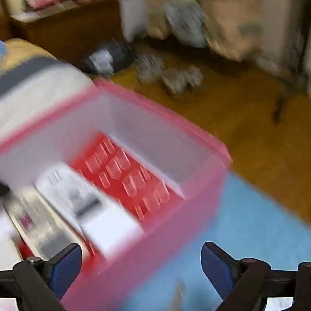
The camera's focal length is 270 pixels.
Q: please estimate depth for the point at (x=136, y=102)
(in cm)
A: Roughly 31.2 centimeters
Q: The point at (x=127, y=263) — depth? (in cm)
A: Roughly 21.2 centimeters
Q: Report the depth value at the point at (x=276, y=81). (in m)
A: Roughly 1.415 meters
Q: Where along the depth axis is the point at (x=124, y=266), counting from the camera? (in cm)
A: Roughly 20.9 centimeters
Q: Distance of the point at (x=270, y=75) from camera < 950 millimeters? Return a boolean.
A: False
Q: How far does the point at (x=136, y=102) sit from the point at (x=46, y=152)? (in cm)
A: Roughly 14.2 centimeters
